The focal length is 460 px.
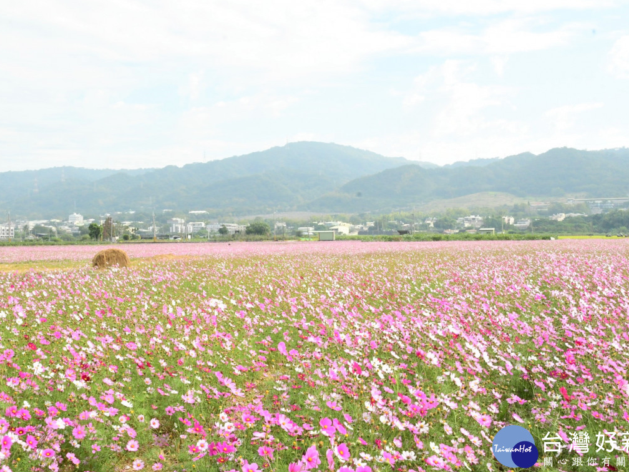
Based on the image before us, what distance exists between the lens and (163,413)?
443 centimetres

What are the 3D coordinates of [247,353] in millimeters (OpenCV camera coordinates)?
(-838, 1461, 5785)

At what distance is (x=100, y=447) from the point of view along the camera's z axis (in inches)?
139

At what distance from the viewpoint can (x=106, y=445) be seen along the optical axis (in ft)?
11.8

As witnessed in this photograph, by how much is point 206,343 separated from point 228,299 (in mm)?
2406

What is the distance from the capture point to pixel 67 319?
23.3ft

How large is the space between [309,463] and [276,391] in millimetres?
2158

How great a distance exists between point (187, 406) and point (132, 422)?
0.53 metres

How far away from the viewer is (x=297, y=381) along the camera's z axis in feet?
15.3

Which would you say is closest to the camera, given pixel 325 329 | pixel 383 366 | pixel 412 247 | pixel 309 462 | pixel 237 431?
pixel 309 462

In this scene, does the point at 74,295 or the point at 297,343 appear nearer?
the point at 297,343

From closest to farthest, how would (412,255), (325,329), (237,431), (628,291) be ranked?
1. (237,431)
2. (325,329)
3. (628,291)
4. (412,255)

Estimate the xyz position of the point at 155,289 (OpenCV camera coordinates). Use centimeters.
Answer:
(-339, 114, 980)

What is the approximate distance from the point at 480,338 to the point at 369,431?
7.24 feet

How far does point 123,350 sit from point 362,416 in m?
3.12

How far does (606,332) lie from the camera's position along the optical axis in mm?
5316

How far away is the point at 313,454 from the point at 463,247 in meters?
24.6

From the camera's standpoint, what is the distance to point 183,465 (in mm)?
3545

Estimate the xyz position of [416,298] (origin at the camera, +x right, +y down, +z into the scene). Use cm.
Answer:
(185, 113, 848)

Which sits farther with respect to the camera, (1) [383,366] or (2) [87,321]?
(2) [87,321]

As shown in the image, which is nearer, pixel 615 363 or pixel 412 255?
pixel 615 363

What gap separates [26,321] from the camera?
6631 millimetres

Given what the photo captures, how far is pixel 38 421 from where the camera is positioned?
3666 millimetres
